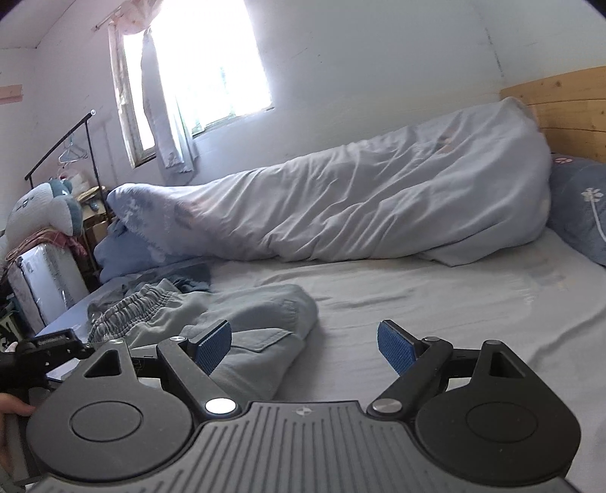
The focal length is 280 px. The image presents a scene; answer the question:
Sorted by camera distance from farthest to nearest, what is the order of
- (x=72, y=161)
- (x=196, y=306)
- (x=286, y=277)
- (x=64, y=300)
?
(x=72, y=161), (x=64, y=300), (x=286, y=277), (x=196, y=306)

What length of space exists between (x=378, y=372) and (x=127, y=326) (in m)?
0.332

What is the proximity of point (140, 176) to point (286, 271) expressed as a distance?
1342 millimetres

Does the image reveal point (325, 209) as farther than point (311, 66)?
No

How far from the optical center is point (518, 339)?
25.0 centimetres

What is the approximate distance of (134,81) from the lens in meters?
1.283

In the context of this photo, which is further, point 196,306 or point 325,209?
point 325,209

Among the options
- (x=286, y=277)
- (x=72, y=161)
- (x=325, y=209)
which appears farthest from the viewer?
(x=72, y=161)

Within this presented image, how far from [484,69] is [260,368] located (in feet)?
4.852

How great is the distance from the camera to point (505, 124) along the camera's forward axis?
55.1 centimetres

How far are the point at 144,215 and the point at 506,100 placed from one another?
4.136ft

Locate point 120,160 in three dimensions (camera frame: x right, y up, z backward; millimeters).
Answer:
(-1138, 603, -1435)

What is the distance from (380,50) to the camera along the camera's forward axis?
3.246 feet

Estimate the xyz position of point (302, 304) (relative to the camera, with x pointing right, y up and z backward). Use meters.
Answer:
(0.000, -0.066, -0.387)

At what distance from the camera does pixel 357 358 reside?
324 mm

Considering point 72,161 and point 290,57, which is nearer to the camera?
point 290,57

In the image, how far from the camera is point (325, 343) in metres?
0.371

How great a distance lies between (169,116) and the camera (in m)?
1.158

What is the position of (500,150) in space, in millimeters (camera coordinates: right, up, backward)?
(445, 238, -488)

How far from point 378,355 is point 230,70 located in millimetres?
1516

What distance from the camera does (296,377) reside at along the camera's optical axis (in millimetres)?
320

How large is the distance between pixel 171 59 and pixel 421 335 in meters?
1.685

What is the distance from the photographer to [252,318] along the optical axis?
0.349m
